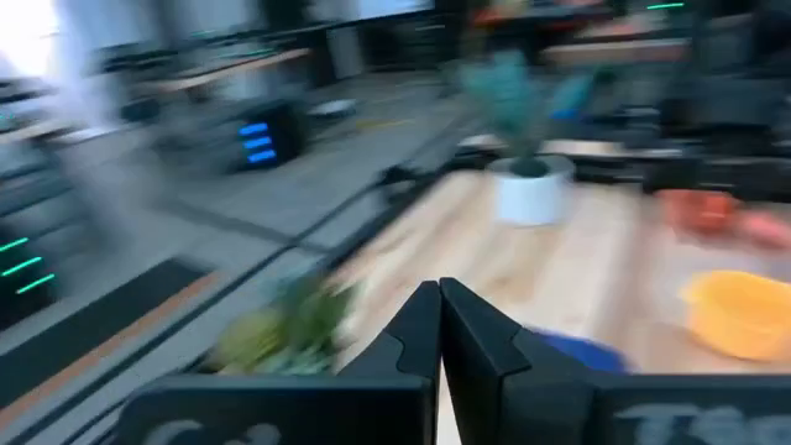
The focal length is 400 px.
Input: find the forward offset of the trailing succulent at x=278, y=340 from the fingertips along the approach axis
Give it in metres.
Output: 0.192 m
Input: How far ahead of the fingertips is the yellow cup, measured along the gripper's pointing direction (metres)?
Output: 0.223 m
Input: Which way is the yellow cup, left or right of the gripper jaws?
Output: Right
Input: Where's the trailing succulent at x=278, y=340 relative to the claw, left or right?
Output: Left
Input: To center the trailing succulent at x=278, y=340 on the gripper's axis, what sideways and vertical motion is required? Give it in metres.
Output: Left 0.114 m, then down 0.153 m
